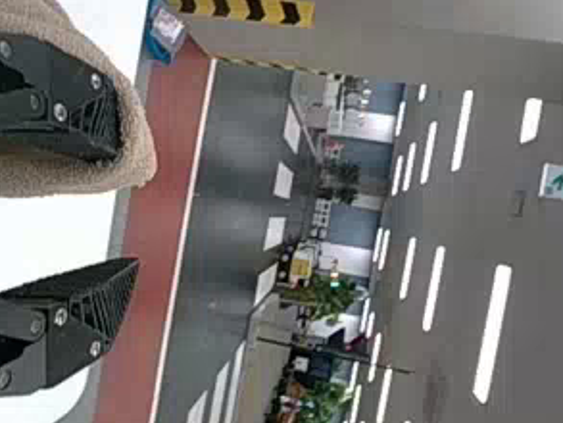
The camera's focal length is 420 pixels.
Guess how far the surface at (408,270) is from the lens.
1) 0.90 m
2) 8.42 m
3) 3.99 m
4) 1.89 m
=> 2
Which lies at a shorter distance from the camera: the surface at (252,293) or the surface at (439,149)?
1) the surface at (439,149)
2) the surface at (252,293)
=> 2
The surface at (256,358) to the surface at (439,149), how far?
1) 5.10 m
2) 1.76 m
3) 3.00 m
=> 1
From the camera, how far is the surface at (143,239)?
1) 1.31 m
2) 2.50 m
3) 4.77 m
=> 2
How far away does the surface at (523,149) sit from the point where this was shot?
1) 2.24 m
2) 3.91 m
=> 2
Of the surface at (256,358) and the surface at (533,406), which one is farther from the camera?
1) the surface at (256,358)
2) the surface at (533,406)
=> 1
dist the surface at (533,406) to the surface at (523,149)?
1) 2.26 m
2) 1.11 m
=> 1
